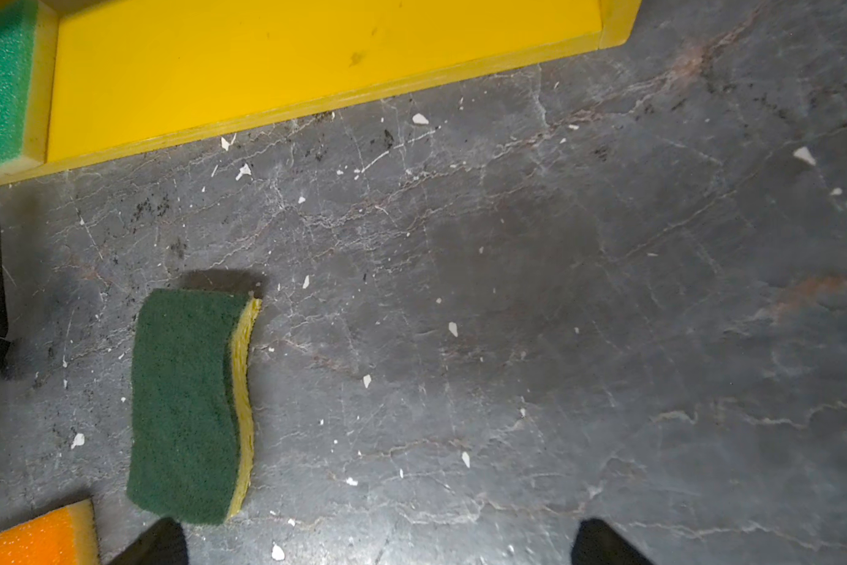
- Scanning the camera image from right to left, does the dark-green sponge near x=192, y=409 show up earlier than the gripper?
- No.
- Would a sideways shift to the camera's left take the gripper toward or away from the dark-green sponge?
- Toward.
